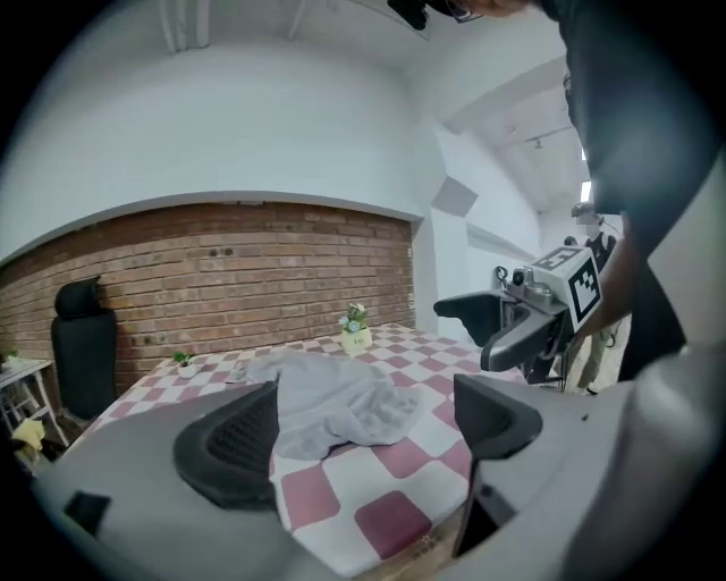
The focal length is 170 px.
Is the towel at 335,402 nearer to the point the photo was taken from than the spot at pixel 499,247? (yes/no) Yes
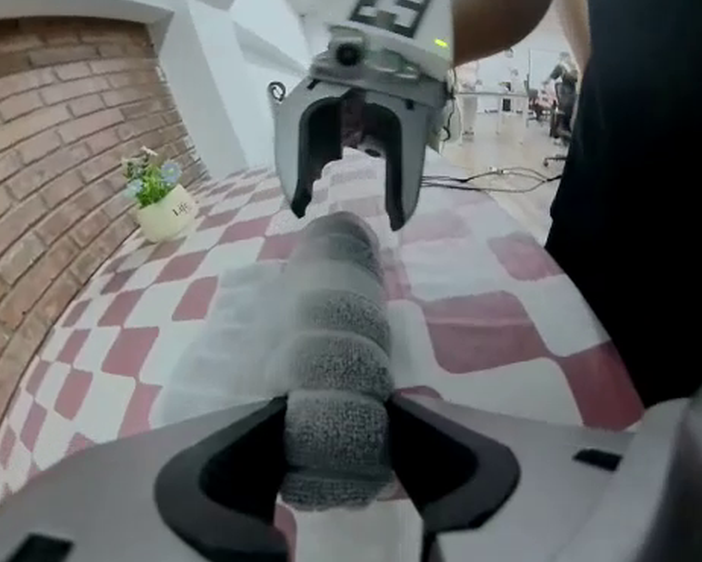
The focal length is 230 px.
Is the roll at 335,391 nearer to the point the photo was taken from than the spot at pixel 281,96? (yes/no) Yes
